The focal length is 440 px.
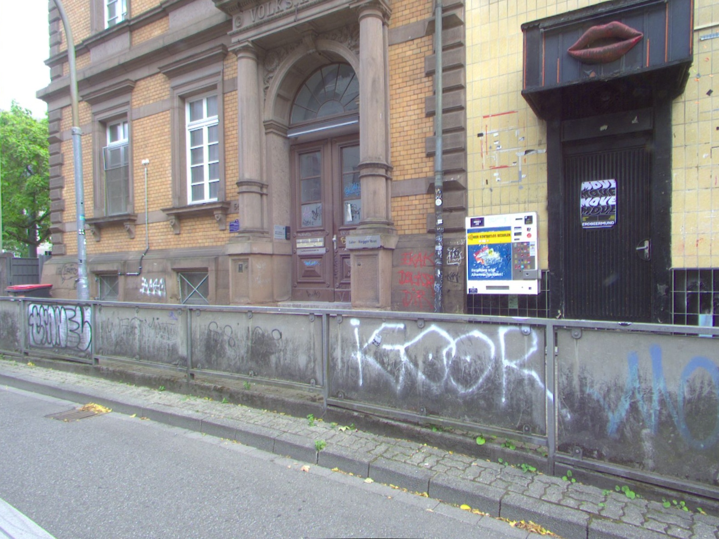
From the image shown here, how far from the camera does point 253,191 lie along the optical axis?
8.16 meters

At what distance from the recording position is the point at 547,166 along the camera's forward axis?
5.95 metres

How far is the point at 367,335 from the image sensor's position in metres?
3.98

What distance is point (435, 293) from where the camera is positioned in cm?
653

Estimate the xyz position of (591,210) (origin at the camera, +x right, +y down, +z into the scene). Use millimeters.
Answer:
(3075, -750, 5798)

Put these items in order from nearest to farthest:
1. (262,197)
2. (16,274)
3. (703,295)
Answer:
(703,295)
(262,197)
(16,274)

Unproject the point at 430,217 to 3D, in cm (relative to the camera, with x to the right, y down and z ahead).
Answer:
(108, -77, 671)

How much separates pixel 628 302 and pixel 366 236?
3.64 m

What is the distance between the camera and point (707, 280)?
4987mm

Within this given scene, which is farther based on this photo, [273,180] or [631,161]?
[273,180]

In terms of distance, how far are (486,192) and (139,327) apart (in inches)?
201

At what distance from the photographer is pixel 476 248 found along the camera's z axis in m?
5.94

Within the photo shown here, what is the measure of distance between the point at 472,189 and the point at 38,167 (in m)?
28.5

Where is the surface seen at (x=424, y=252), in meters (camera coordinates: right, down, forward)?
(0.99, -0.25, 6.67)

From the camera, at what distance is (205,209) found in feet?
30.2

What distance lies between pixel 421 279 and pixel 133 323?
4061 millimetres

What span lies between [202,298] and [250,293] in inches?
74.2

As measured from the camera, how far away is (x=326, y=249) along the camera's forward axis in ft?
27.6

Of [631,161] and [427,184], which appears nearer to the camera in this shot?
[631,161]

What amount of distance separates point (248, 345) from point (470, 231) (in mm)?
3218

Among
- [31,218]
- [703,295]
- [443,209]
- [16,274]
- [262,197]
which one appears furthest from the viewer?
[31,218]

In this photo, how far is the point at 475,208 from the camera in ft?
21.2

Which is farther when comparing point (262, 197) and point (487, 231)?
point (262, 197)
